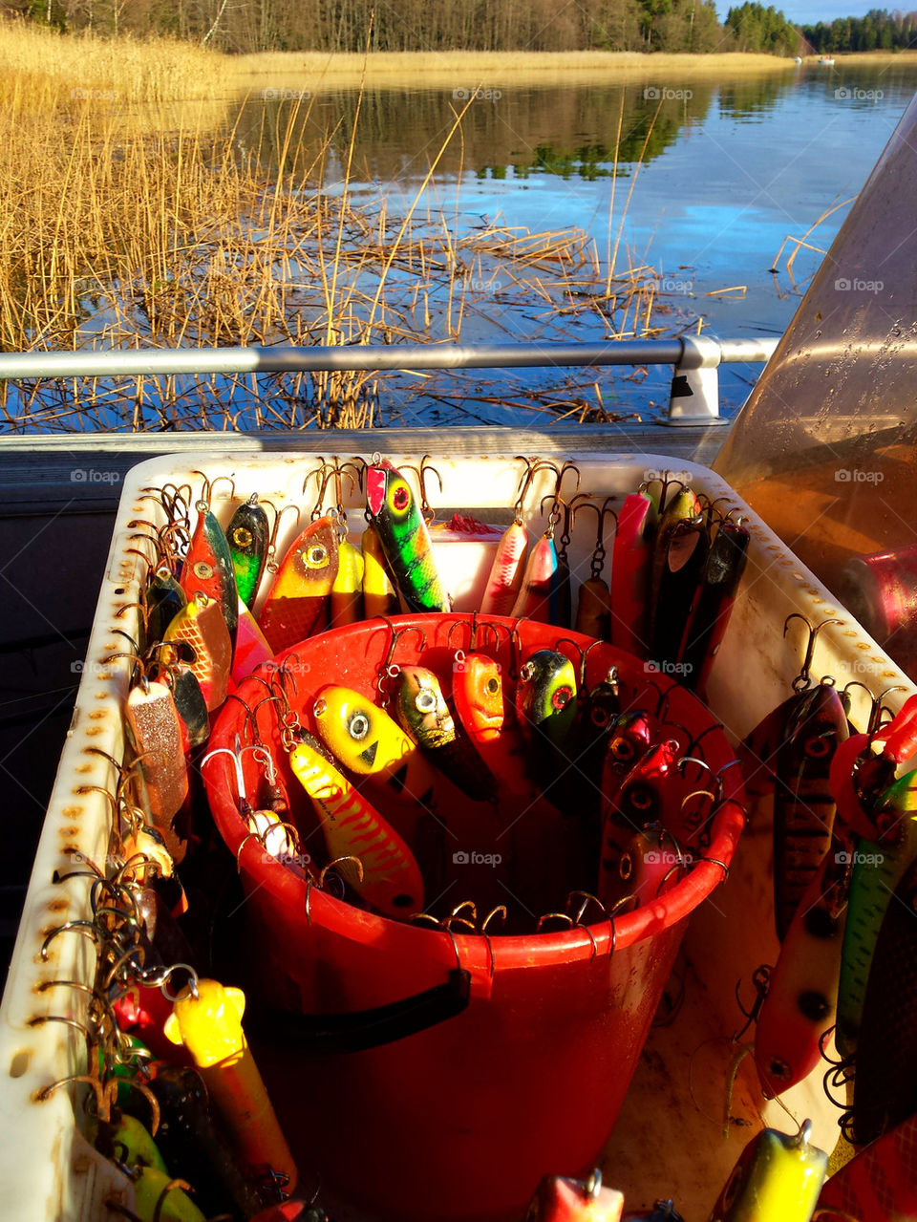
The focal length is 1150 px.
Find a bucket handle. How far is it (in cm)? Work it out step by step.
Pixel: (372, 1019)
Opposite edges: (264, 1034), (469, 999)
Size in the image = √((469 − 264)² + (1034 − 999)²) = 208 px
Actual size ≈ 8.7 cm
Depth = focal length × actual size ÷ size in the image = 1150 × 8.7 ÷ 208 = 48.1 cm
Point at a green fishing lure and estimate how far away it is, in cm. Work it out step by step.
Pixel: (404, 538)
Opposite edges: (376, 462), (431, 610)
Size in the image = √((431 − 376)² + (610 − 462)²) = 158 px
Actual size ≈ 9.5 cm
Depth = focal length × actual size ÷ size in the image = 1150 × 9.5 ÷ 158 = 69.1 cm
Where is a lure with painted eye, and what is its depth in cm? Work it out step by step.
Pixel: (803, 800)
Opposite edges: (781, 938), (823, 684)
Size in the image = √((823 − 781)² + (938 − 684)²) = 257 px
Actual size ≈ 12.4 cm
Depth = focal length × actual size ÷ size in the image = 1150 × 12.4 ÷ 257 = 55.5 cm
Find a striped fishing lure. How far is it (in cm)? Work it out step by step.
Pixel: (360, 837)
Opposite edges: (295, 747), (413, 911)
Size in the image = √((413 − 295)² + (911 − 747)²) = 202 px
Actual size ≈ 10.3 cm
Depth = focal length × actual size ÷ size in the image = 1150 × 10.3 ÷ 202 = 58.6 cm
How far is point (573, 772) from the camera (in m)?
0.641
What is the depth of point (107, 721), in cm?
51.0
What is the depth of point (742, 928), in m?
0.631
